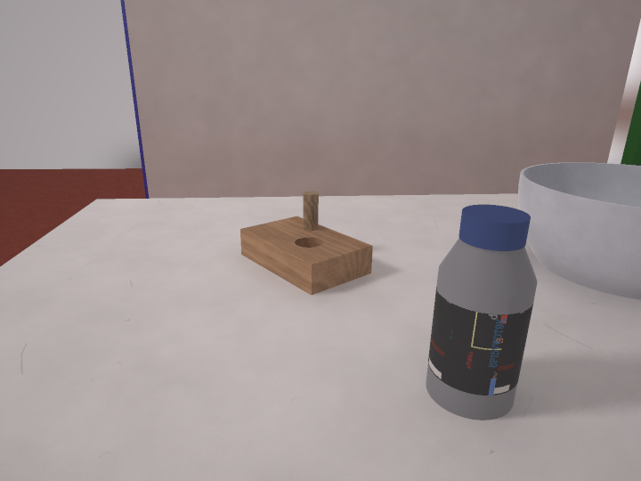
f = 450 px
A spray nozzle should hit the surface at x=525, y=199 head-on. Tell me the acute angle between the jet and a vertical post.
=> 85°
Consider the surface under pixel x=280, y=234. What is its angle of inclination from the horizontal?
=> 0°
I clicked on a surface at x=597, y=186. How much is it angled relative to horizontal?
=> 82°
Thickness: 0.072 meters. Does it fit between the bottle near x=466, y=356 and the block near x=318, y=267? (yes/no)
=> Yes
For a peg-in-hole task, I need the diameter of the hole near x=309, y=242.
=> 0.024 meters
